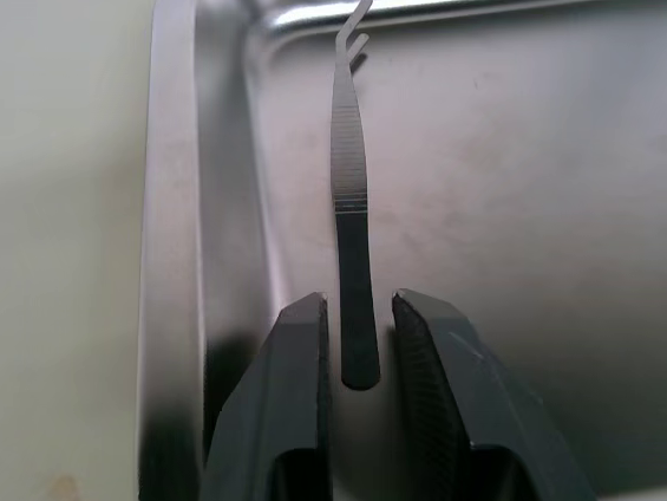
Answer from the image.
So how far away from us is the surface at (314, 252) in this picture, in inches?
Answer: 4.5
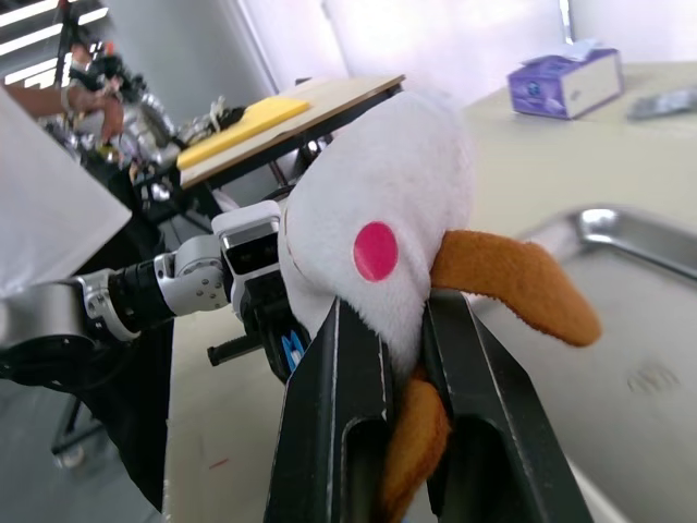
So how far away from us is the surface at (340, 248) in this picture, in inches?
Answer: 3.0
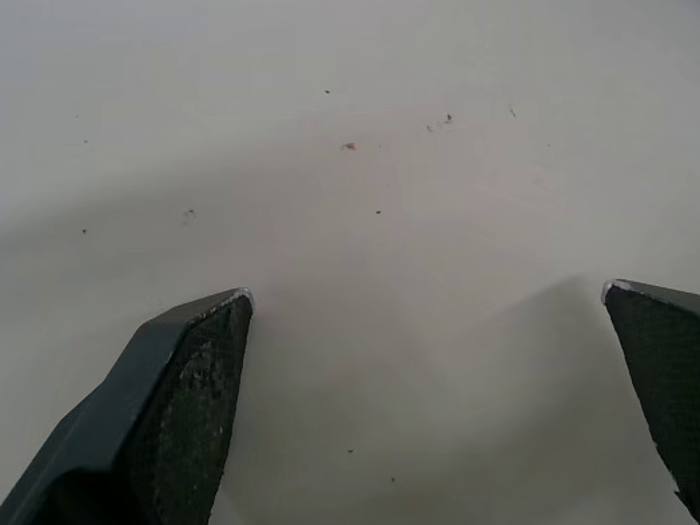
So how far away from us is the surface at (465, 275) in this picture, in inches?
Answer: 4.4
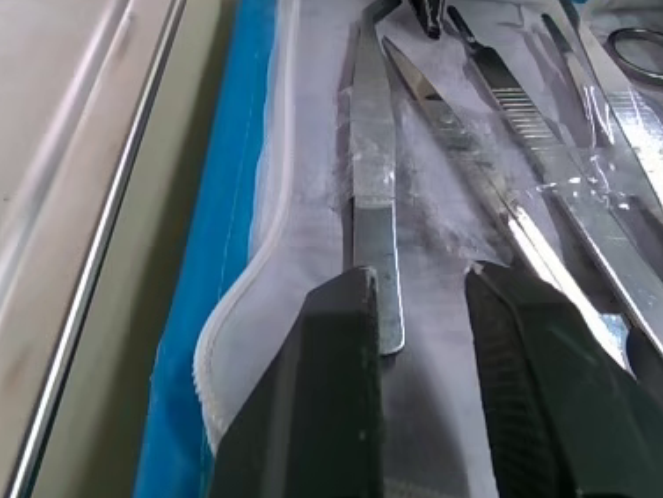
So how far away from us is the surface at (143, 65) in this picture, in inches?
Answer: 5.7
